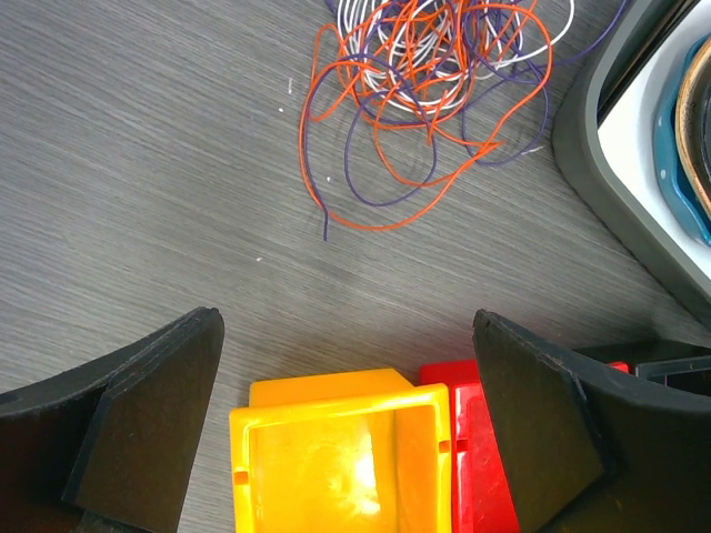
How do the spot at (x=309, y=241) and the spot at (x=343, y=393) compare, which is closer to the camera?
=> spot at (x=343, y=393)
camera to the spot at (x=160, y=442) distance pls
Give it in m.
=> 0.104
Give me the range from the camera to the spot at (x=420, y=434). Give it in m.
=> 0.264
For this image, determine the depth of the spot at (x=229, y=58). Give it in m.
=> 0.285
Find out if the spot at (x=250, y=154) is farther than 0.6 m from the camera
(yes/no)
=> No.
